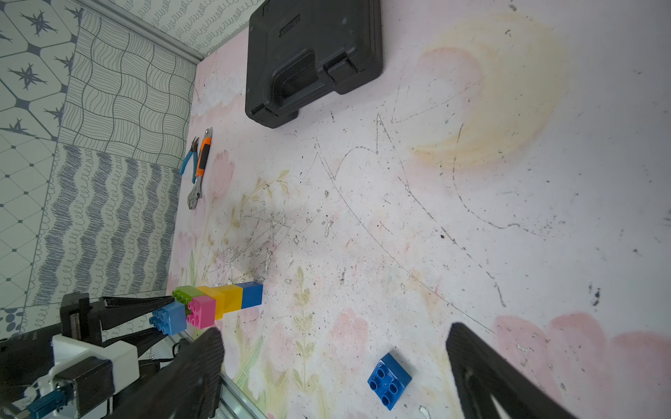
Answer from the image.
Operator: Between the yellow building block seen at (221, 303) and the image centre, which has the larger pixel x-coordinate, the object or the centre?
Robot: The centre
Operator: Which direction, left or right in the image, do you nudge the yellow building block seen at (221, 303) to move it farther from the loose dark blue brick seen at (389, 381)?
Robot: Left
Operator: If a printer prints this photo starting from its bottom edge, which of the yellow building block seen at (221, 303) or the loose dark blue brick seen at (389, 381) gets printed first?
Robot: The loose dark blue brick
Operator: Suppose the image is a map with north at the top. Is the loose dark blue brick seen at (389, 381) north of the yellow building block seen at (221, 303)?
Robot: No
